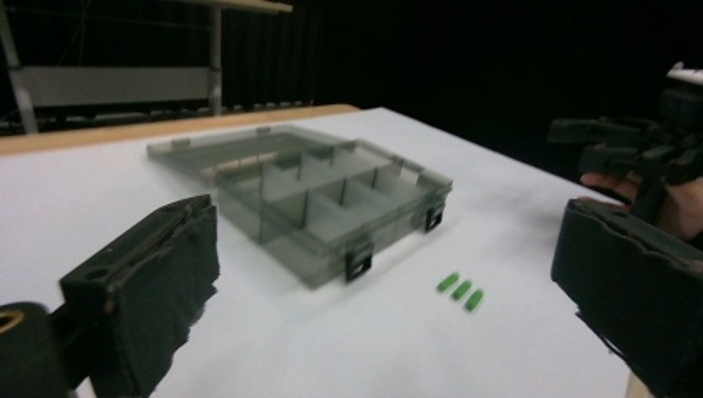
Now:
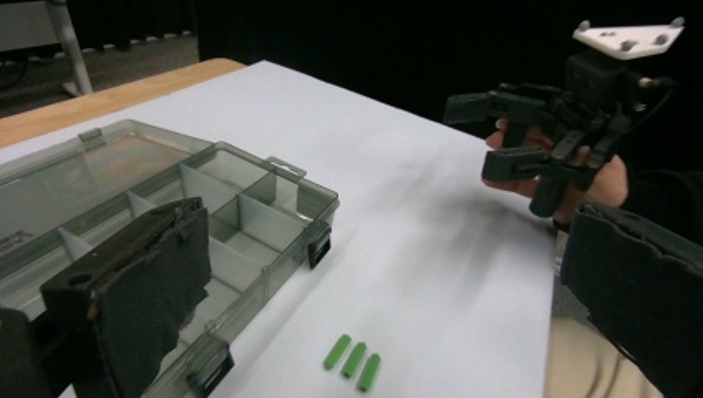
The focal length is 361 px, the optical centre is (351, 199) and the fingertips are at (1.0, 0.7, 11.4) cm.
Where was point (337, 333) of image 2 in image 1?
[449, 270]
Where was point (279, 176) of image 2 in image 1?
[404, 166]
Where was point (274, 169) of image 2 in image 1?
[400, 161]
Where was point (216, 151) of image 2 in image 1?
[355, 146]
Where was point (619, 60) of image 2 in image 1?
out of view
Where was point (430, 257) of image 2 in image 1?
[526, 246]
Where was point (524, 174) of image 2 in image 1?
[617, 169]
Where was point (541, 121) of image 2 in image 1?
[637, 143]
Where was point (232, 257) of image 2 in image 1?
[375, 198]
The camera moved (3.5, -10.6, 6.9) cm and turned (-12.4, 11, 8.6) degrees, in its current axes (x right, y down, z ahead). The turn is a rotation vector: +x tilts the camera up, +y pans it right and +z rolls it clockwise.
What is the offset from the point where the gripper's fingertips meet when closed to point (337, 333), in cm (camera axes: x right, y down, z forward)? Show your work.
Same point in image 1: (449, 270)
Lens distortion: small
With the camera's turn undone = (449, 270) rotated by (12.4, -11, -8.6) degrees = (380, 180)
Shift in y = 180 − 333 = -153 px
Pixels from centre = 180 − 199 = -19 px
Depth = (focal length × move down − pixels from centre × move ahead) ÷ shift = (361 × (-10.6) − (-19) × 6.9) ÷ (-153) = (-3826.6 − (-131.1)) ÷ (-153) = -3695.5 ÷ (-153) = 24.2 cm
Right of the camera = (x − centre x) × depth ÷ focal length = (337 − 351) × 24.2 ÷ 361 = -0.9 cm
Down from the camera = (y − centre y) × depth ÷ focal length = (333 − 199) × 24.2 ÷ 361 = 9.0 cm
From the fingertips = (right, down, depth) − fingertips = (-0.9, 9.0, 24.2) − (1.0, 0.7, 11.4) = (-1.9, 8.3, 12.8) cm
Between the fingers? no
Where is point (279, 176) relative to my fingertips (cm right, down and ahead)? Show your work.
Same point in image 1: (404, 166)
Lens distortion: small
With the camera's turn undone = (404, 166) rotated by (12.4, -11, -8.6) degrees = (323, 82)
Shift in y = 82 − 176 = -94 px
Pixels from centre = 82 − 199 = -117 px
Depth = (focal length × move down − pixels from centre × move ahead) ÷ shift = (361 × (-10.6) − (-117) × 6.9) ÷ (-94) = (-3826.6 − (-807.3)) ÷ (-94) = -3019.3 ÷ (-94) = 32.1 cm
Right of the camera = (x − centre x) × depth ÷ focal length = (279 − 351) × 32.1 ÷ 361 = -6.4 cm
Down from the camera = (y − centre y) × depth ÷ focal length = (176 − 199) × 32.1 ÷ 361 = -2.0 cm
From the fingertips = (right, down, depth) − fingertips = (-6.4, -2.0, 32.1) − (1.0, 0.7, 11.4) = (-7.4, -2.7, 20.7) cm
Between the fingers? no
